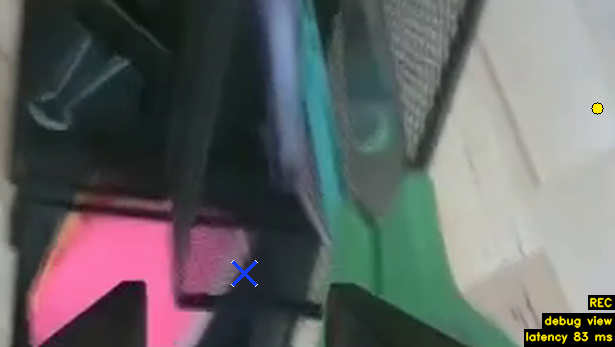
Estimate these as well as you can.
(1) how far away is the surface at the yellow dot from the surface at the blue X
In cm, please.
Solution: 15.6 cm.
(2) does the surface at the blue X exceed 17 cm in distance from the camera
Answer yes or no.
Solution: Yes.
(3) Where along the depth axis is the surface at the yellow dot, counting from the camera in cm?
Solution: 29.6 cm.
